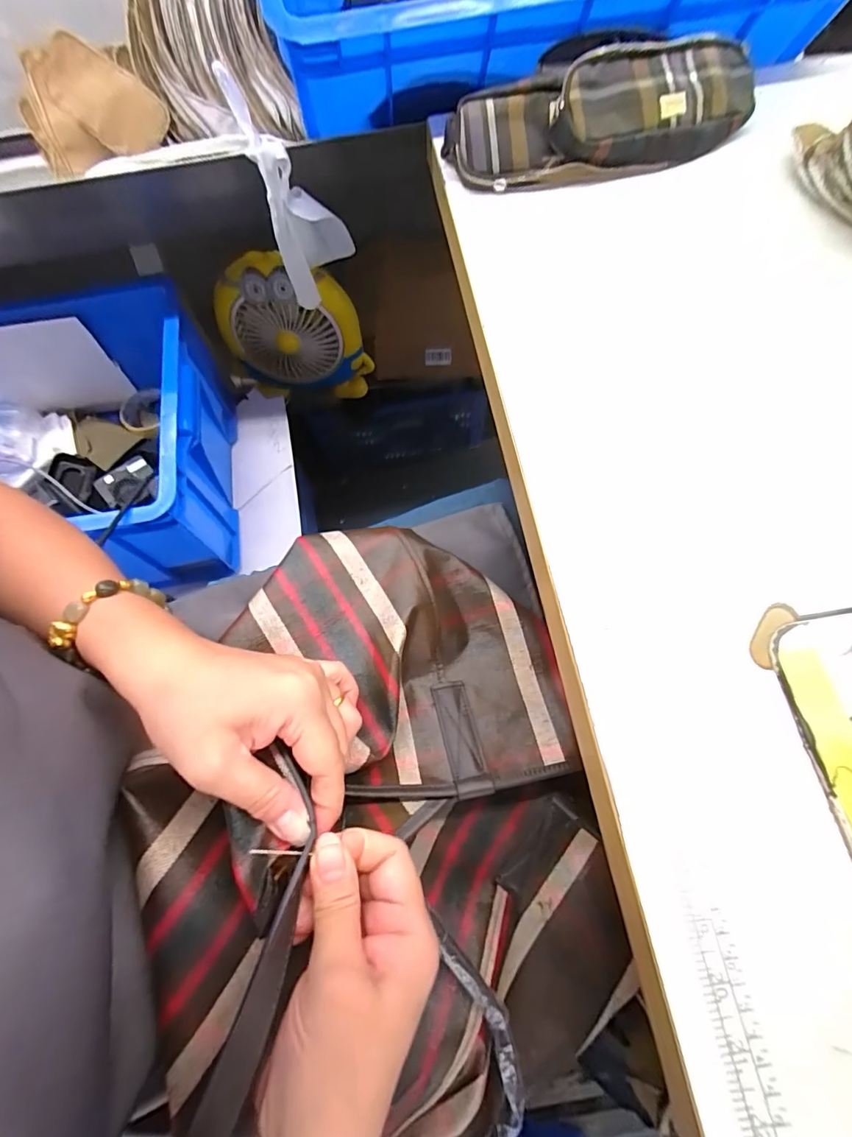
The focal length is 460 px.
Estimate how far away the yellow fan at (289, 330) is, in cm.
80.9
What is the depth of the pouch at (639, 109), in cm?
38.4
